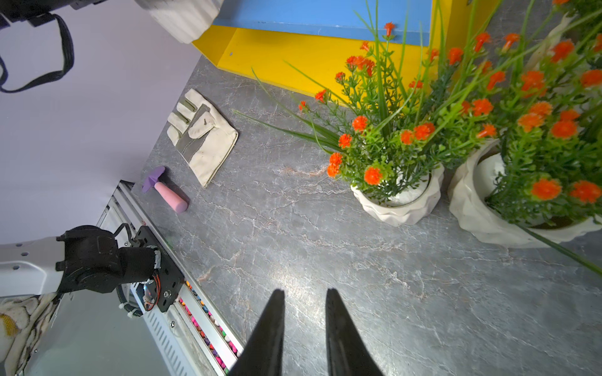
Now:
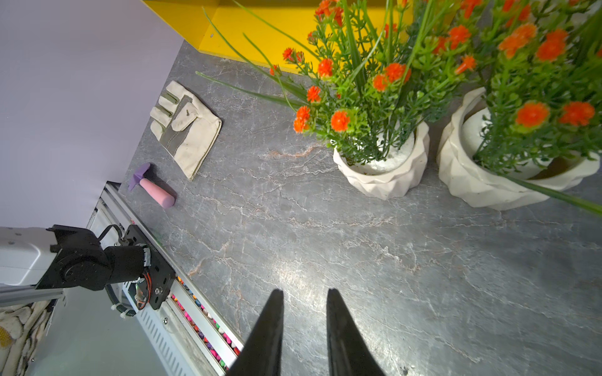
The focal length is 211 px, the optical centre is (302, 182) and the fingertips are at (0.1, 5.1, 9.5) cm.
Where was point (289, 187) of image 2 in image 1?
[302, 204]
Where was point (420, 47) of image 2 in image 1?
[446, 111]
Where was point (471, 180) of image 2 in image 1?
[482, 221]
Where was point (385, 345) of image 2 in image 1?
[390, 368]
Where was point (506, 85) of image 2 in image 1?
[522, 152]
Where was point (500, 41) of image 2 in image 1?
[519, 115]
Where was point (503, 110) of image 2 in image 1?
[518, 171]
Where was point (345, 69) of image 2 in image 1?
[370, 113]
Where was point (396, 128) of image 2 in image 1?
[415, 170]
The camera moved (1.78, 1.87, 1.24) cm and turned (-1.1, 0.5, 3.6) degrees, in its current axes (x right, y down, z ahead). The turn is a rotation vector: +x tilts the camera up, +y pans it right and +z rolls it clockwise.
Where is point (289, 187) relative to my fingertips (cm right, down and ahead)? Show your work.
In image 1: (302, 204)
Lens distortion: small, but non-square pixels can throw off triangulation
Depth ≈ 31.2 cm
Right of the camera = (x - centre x) * depth / focal length = (289 - 302) * 31.2 / 211 = -1.9 cm
Down from the camera = (y - centre y) * depth / focal length = (187 - 182) * 31.2 / 211 = 0.7 cm
From the fingertips = (right, down, depth) - fingertips = (-1.9, 0.7, 31.2) - (0.1, 5.1, 9.5) = (-2.0, -4.4, 21.7) cm
Between the fingers? no
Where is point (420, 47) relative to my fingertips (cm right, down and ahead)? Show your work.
In image 1: (446, 111)
Lens distortion: small
Corrected for the turn = (446, 111) rotated by (1.1, -0.5, -3.6) degrees = (439, 98)
Parallax in y = 98 - 47 = 51 px
Pixels from centre = 98 - 182 = -84 px
Depth = (focal length * move down - pixels from centre * move ahead) / parallax = (211 * 1.87 - (-84) * 1.24) / 51 = (394.57 - (-104.16)) / 51 = 498.73 / 51 = 9.8 cm
Right of the camera ≈ 5.5 cm
Down from the camera ≈ -5.9 cm
From the fingertips = (right, down, depth) - fingertips = (5.5, -5.9, 9.8) - (0.1, 5.1, 9.5) = (5.4, -11.0, 0.3) cm
Between the fingers? no
